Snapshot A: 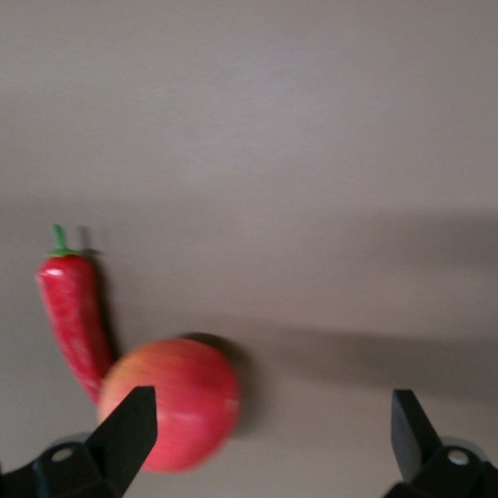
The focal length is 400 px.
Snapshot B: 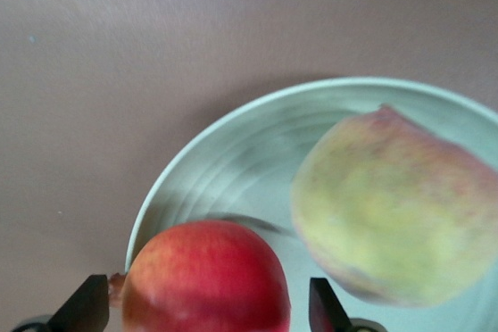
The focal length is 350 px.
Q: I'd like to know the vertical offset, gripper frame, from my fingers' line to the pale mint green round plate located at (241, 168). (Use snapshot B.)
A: up by 5.3 centimetres
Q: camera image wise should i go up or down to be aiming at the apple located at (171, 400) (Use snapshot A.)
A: down
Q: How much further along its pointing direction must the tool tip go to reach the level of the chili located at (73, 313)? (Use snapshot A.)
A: 10.5 centimetres
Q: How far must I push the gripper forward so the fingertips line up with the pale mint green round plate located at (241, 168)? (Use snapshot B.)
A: 2.2 centimetres
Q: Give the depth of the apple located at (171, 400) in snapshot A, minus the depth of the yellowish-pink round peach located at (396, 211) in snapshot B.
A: 10.6 centimetres
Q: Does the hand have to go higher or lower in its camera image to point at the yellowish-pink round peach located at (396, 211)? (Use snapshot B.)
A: up
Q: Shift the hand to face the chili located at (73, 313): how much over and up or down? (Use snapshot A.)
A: left by 14.1 centimetres, then up by 0.6 centimetres
